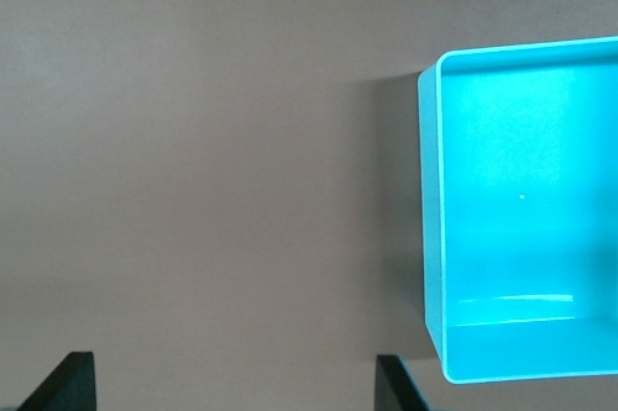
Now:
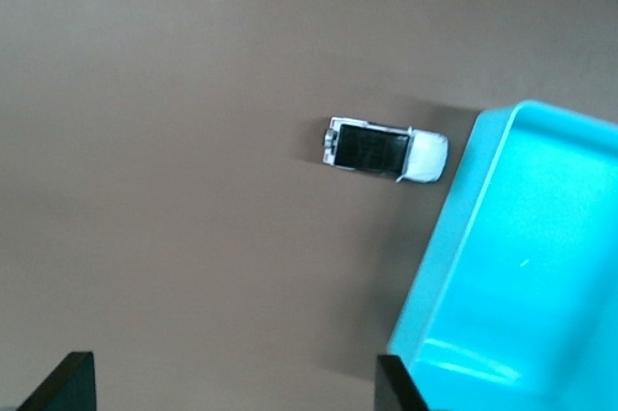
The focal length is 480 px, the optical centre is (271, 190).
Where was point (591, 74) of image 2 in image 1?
out of view
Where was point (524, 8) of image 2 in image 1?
out of view
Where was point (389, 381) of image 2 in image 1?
on the gripper
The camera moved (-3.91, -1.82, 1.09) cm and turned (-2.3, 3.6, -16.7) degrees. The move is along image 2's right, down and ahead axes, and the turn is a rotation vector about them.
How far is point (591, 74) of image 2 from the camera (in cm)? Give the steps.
Match in image 1: out of view, so can't triangulate
Depth by eye ~ 49.8 cm
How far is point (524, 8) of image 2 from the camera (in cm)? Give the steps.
Match in image 1: out of view, so can't triangulate
Depth by eye ~ 48.7 cm
